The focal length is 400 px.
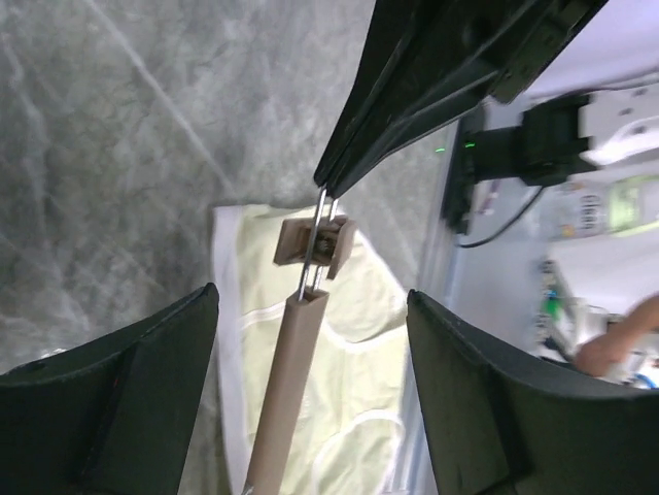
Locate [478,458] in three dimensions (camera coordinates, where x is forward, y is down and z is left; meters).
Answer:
(0.078, 0.041, -0.029)

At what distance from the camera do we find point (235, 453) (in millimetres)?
252

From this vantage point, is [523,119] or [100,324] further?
[523,119]

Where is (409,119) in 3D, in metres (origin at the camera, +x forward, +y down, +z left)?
(0.145, -0.047, -0.029)

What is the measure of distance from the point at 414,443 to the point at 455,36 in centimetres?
42.5

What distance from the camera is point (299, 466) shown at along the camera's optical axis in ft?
0.96

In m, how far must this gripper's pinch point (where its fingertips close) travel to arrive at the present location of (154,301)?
0.11

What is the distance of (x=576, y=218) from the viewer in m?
0.69

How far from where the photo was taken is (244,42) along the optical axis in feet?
0.85

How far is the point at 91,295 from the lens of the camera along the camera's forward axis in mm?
192

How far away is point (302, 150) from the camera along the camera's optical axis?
30.1 cm

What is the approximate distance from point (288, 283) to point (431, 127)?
0.16 meters

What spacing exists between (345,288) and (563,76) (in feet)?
2.21

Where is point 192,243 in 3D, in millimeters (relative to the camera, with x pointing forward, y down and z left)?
(234, -4, 79)

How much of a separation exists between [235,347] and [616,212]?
67.8 cm

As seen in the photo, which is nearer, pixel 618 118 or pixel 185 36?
pixel 185 36

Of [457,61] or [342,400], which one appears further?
[342,400]

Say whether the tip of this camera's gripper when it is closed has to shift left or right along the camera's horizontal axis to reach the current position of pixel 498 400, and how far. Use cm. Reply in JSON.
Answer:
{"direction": "right", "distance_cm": 3.5}

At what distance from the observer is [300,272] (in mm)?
297

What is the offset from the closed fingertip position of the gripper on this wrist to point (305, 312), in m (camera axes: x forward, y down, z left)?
(0.018, 0.008, 0.004)

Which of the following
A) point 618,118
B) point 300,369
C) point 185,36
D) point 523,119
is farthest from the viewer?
point 523,119

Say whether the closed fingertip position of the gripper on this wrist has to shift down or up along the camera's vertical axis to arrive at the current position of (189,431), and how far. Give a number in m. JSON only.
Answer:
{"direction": "down", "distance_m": 0.037}

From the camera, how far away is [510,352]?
8.9 centimetres

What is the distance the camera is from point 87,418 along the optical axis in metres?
0.07

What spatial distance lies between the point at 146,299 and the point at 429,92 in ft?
0.57

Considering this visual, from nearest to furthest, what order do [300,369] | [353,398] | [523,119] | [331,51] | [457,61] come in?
1. [457,61]
2. [300,369]
3. [331,51]
4. [353,398]
5. [523,119]

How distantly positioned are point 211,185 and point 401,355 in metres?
0.27
